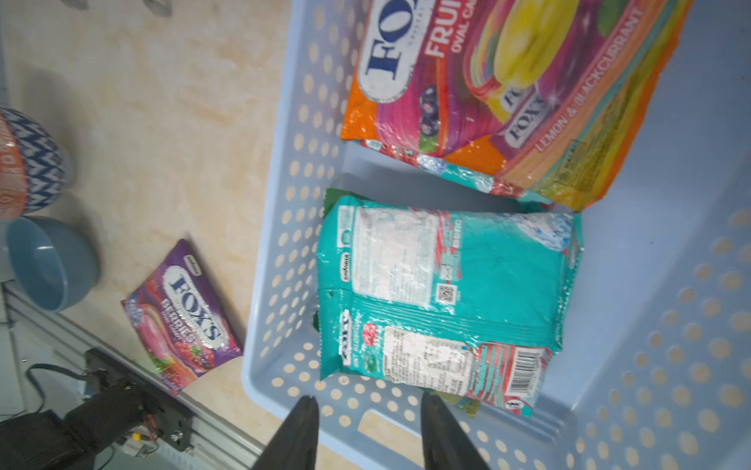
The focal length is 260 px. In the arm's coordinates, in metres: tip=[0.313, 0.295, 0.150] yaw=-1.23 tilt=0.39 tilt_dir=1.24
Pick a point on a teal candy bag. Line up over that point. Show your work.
Teal candy bag: at (447, 281)
Spot straight below the gripper: (410, 306)
Offset right in the picture ≈ 0.022 m
Offset up in the picture ≈ 0.018 m
Picture right, in the arm's axes = (cos(yaw), sin(yaw)) = (cos(-1.23), sin(-1.23)) = (0.334, -0.942)
Picture up, in the arm's axes = (-sin(yaw), cos(yaw)) = (0.942, 0.334)
Move = offset right × picture right + offset up × picture up = 0.022 × (0.334, -0.942) + 0.018 × (0.942, 0.334) = (0.024, -0.015) m
Goal = tip + move = (0.313, 0.295) + (0.024, -0.015) = (0.337, 0.280) m
Length of the move = √(0.024² + (-0.015)²) = 0.028 m
Lined up already (within 0.02 m)? 0.028 ≥ 0.02, so no
